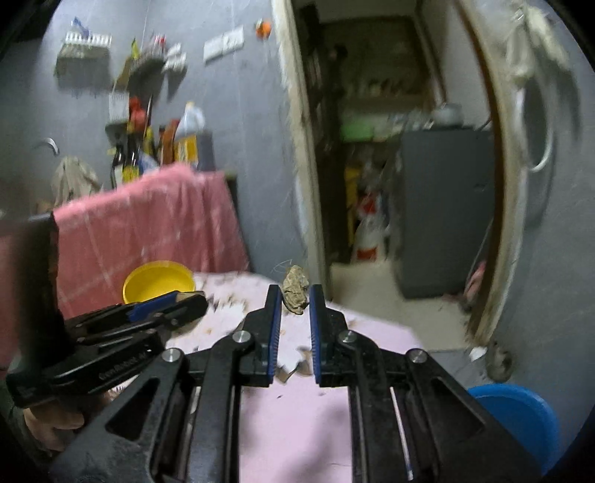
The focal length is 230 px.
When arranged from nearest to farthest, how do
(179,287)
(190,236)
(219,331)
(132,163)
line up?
1. (219,331)
2. (179,287)
3. (190,236)
4. (132,163)

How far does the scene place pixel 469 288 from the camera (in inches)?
34.38

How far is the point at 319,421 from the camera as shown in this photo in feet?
0.59

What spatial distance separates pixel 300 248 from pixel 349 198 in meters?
0.92

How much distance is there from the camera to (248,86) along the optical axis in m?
0.62

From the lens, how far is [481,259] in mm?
838

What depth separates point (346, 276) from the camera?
1.44 metres

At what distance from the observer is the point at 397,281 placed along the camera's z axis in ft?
3.89

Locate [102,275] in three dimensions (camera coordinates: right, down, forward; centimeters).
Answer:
(-34.6, 7.1, 30.1)

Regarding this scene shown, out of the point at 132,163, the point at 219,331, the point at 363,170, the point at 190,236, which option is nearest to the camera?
the point at 219,331

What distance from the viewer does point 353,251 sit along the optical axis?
1.63 m

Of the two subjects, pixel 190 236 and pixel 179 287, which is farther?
pixel 190 236

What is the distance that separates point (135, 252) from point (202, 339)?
0.23m

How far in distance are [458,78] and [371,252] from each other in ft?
4.52

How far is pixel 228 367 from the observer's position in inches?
2.41

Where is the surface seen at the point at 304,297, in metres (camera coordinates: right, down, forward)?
(0.006, 0.033, 0.121)

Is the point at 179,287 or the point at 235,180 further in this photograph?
the point at 235,180

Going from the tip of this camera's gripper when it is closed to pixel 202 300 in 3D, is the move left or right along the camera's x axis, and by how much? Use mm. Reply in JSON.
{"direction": "left", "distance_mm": 69}

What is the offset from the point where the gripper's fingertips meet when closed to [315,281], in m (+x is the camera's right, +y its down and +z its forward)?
(0.076, 0.121, 0.655)

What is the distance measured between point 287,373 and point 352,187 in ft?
4.69

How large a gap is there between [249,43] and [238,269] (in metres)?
0.78

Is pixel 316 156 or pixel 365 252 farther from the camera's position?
pixel 365 252

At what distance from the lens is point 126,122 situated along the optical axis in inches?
27.68

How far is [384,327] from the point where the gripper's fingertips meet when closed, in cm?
25.3

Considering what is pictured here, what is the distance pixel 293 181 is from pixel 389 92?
4.941 ft

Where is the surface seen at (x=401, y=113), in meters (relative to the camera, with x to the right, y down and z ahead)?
(0.902, -1.022, 1.548)

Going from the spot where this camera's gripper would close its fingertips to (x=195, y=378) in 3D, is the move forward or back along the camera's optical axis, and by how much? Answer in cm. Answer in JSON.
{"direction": "back", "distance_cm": 6.6}
